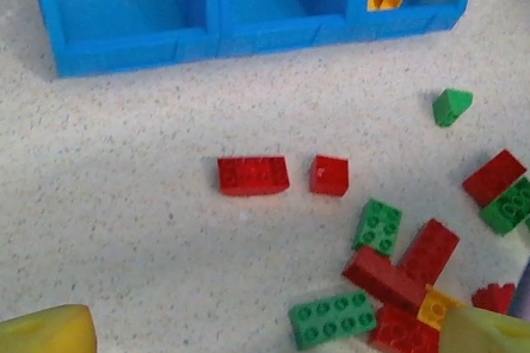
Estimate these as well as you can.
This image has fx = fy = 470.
Q: Left or right: which lateral move takes the gripper away from the blue bin at pixel <198, 43>?
A: right
Q: If the blue bin at pixel <198, 43> were picked up and set down at the loose legos, which way would it have moved across the image: left or right?
A: right
Q: Does pushing the gripper 40 centimetres ahead make its fingertips overshoot the loose legos?
A: Yes.
